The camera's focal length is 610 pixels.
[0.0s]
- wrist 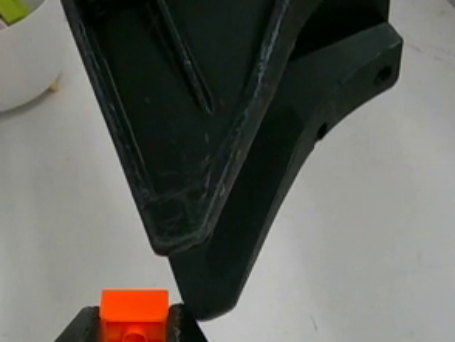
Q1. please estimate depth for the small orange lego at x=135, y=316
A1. 13.4 centimetres

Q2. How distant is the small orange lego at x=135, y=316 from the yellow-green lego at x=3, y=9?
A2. 42.0 centimetres

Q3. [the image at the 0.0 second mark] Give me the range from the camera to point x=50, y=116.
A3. 54.4 centimetres

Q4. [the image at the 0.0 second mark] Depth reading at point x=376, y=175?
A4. 50.8 centimetres

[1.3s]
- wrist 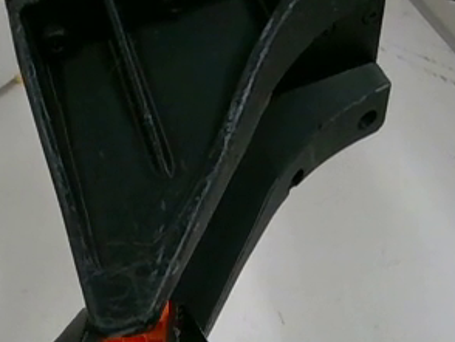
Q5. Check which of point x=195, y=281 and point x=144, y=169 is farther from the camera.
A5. Point x=195, y=281

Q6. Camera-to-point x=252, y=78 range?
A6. 13.6 centimetres

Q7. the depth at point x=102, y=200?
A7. 12.8 centimetres

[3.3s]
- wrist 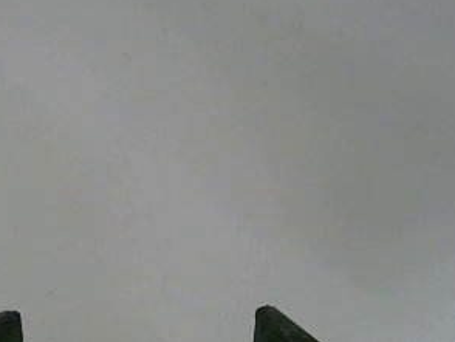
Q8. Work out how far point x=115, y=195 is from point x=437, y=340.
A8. 21.4 centimetres

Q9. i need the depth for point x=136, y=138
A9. 41.7 centimetres

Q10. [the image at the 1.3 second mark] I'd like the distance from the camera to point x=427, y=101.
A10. 58.0 centimetres

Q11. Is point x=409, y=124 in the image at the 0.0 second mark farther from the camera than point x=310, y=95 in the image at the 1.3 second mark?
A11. Yes

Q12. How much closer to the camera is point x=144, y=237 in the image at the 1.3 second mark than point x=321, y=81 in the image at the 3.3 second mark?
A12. 27.3 centimetres

